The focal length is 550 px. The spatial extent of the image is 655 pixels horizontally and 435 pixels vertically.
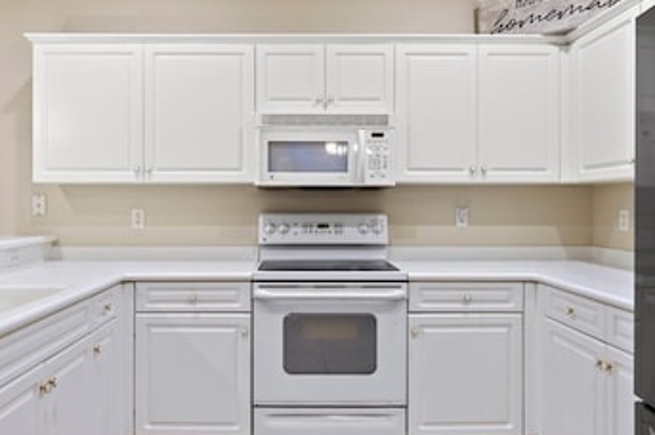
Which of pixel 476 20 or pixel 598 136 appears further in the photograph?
pixel 476 20

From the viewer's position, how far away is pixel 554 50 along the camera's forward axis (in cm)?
291

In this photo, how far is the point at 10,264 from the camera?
2803mm

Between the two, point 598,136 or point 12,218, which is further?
point 12,218

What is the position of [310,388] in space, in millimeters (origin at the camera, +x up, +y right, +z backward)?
(-822, -78, -2669)

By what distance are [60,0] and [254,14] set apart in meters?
1.16

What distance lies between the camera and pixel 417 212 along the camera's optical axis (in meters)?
3.25

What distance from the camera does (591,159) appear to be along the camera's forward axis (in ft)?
8.90

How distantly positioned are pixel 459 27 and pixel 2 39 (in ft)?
8.92

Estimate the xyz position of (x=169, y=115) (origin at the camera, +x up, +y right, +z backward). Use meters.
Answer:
(0.56, -0.85, -2.97)

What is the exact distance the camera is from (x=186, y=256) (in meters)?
3.27

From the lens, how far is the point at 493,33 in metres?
3.05

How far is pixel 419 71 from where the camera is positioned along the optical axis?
295cm

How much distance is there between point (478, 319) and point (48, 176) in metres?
2.37

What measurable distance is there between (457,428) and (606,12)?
2109 mm

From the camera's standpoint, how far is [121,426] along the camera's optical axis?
8.71 ft

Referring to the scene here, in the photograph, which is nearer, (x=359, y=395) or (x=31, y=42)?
(x=359, y=395)

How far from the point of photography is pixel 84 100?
298 cm

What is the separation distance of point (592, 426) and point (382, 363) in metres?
0.95

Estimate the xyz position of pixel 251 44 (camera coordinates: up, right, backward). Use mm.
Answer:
(940, -409, -2952)

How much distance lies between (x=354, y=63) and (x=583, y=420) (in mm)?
2034
